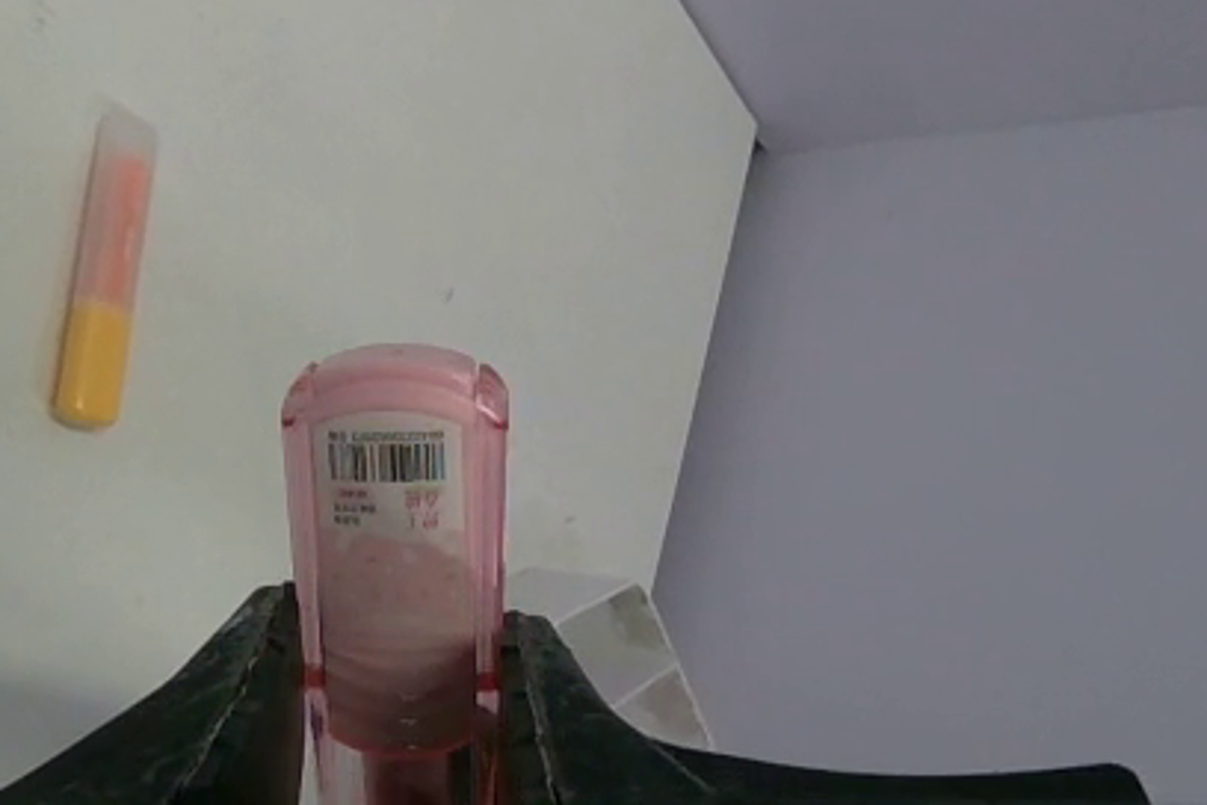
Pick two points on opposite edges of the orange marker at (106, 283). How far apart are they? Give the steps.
True size ~ 12.3 cm
Opposite edges: (83, 428), (133, 115)
Size in the image = sqrt((133 - 83)**2 + (428 - 115)**2) = 317 px
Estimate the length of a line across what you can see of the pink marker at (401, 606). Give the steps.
True size ~ 2.5 cm
Opposite edges: (300, 603), (501, 609)
Size in the image = sqrt((501 - 300)**2 + (609 - 603)**2) = 201 px
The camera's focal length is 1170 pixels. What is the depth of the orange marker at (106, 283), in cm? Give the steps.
Depth = focal length * true size / size in the image = 1170 * 12.3 / 317 = 45.4 cm
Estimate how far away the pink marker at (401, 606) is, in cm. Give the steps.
Depth = focal length * true size / size in the image = 1170 * 2.5 / 201 = 14.6 cm
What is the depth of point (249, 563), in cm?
51.4
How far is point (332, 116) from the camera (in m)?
0.533
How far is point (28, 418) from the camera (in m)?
0.423
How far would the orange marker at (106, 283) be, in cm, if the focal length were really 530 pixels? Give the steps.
Depth = focal length * true size / size in the image = 530 * 12.3 / 317 = 20.6 cm
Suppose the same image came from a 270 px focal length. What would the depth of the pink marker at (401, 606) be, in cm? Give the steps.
Depth = focal length * true size / size in the image = 270 * 2.5 / 201 = 3.4 cm
